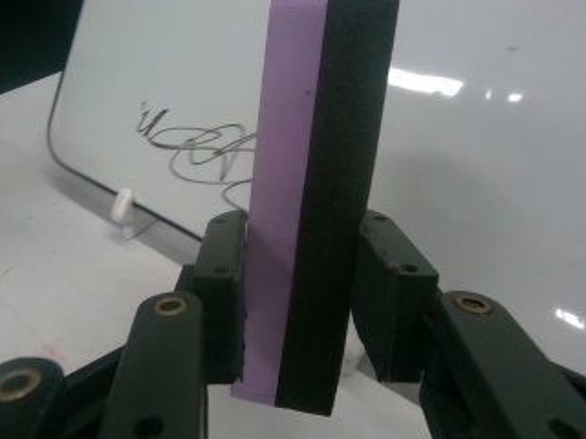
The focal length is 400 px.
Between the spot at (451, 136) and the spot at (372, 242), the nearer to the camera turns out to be the spot at (372, 242).
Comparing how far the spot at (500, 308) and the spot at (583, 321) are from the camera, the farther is the spot at (583, 321).
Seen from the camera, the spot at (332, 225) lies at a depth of 3.7 in.
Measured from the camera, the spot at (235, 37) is 9.0 in away.
